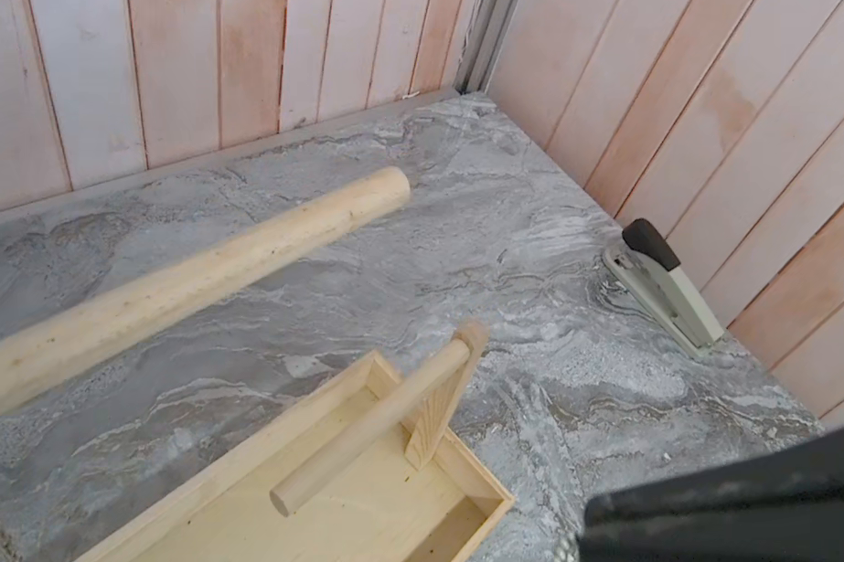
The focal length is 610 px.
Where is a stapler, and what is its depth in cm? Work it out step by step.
Pixel: (642, 259)
Edges: (621, 236), (714, 342)
Apparent size = sqrt((714 - 621)^2 + (342 - 236)^2) = 141 px
Real size ≈ 14.1 cm
Distance from the camera = focal length * real size / apparent size = 610 * 14.1 / 141 = 61.0 cm
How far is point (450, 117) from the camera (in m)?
0.738
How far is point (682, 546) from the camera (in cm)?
9.6
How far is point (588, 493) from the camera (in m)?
0.499
